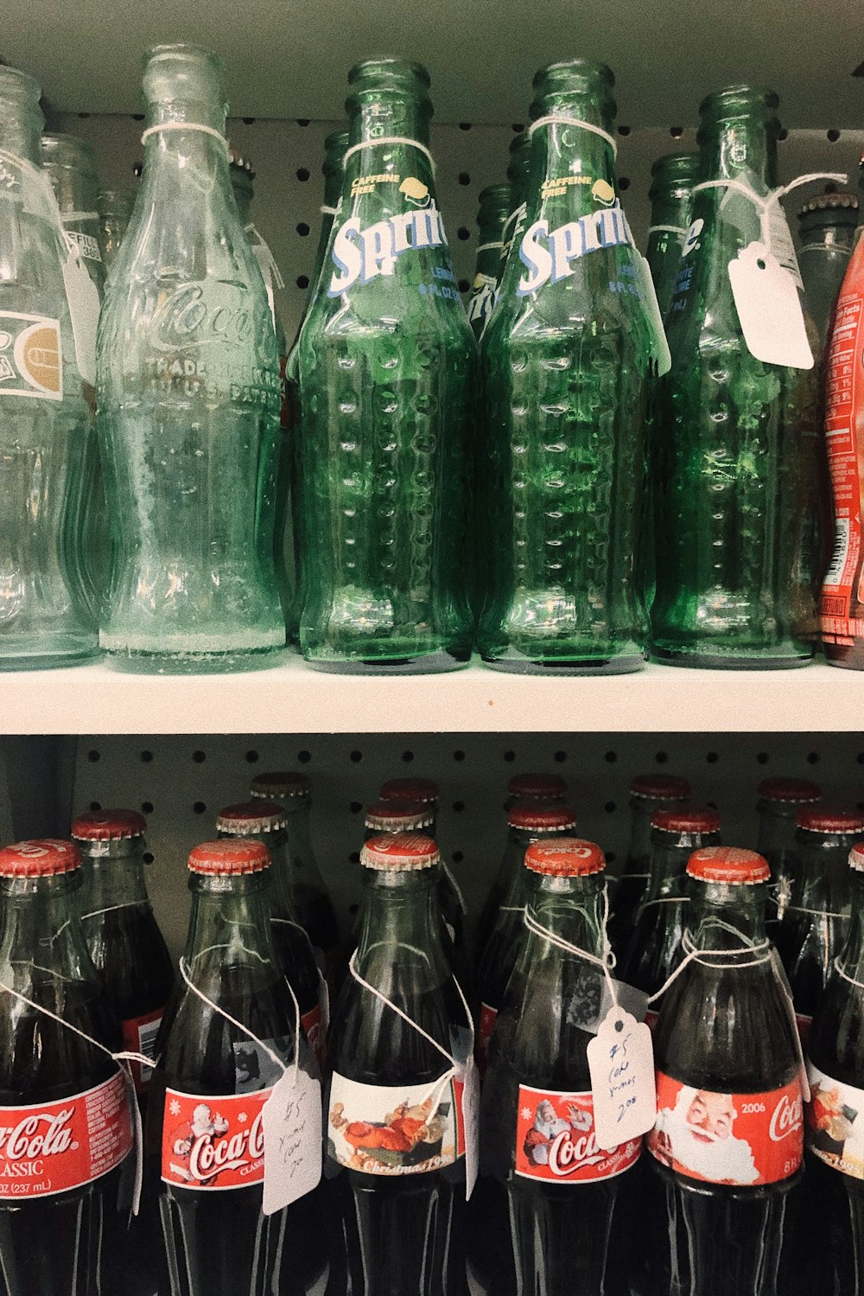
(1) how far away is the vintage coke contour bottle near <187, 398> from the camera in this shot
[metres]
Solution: 0.35
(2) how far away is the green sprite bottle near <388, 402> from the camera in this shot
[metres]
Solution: 0.35
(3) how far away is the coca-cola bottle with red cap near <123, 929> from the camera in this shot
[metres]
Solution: 0.45
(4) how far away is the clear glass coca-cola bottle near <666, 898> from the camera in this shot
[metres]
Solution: 0.44
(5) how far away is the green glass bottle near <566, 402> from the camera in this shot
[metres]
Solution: 0.35
